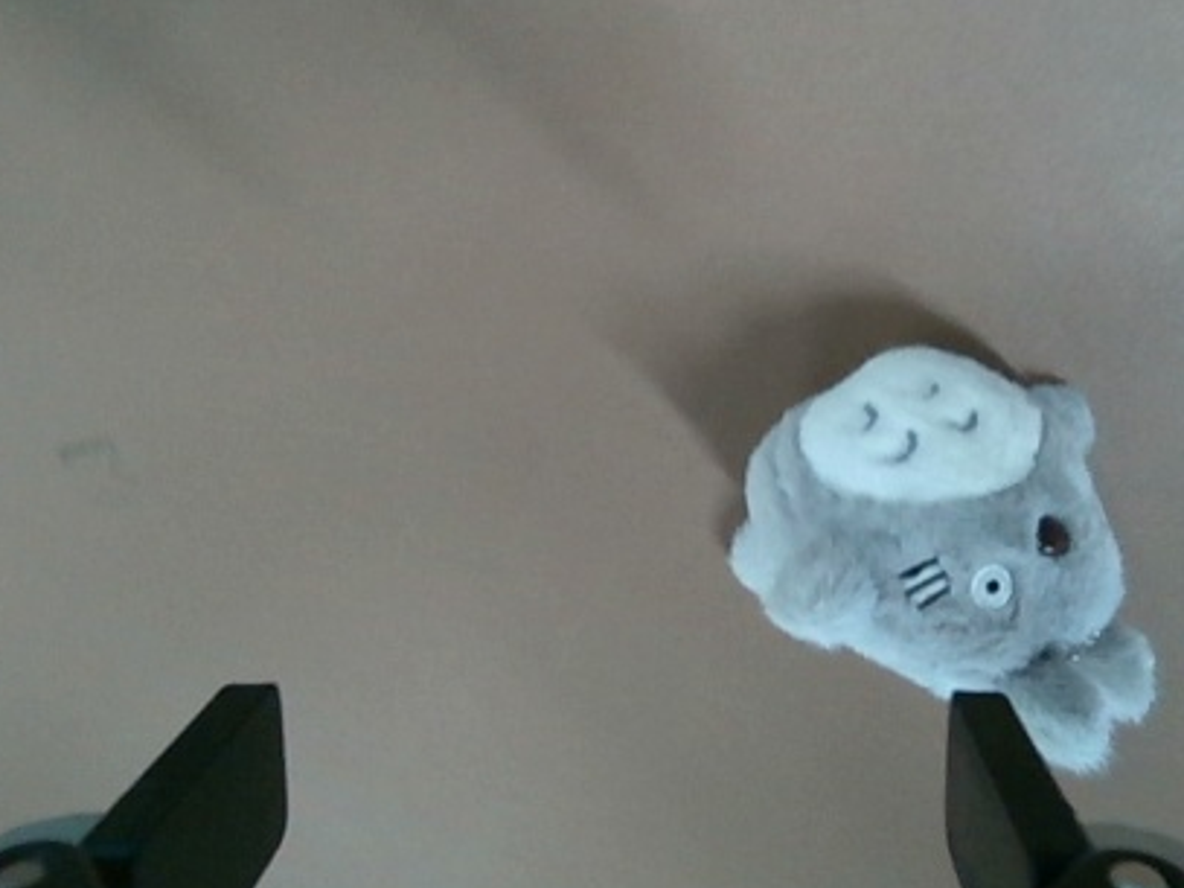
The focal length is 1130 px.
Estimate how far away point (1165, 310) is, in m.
0.30
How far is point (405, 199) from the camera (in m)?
0.31
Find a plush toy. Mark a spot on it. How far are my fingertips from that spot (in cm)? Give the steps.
Where the fingertips would meet: pixel (616, 753), depth ≈ 16.4 cm
Plush toy: pixel (926, 534), depth ≈ 25.6 cm
Ahead = object depth − fingertip depth = 25.6 − 16.4 = 9.2 cm
Right of the fingertips ≈ 6.5 cm
Down from the fingertips ≈ -1.5 cm
Total distance = √(ahead² + right² + down²) = √(9.2² + 6.5² + (-1.5)²) = 11.4 cm
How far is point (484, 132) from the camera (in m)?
0.30
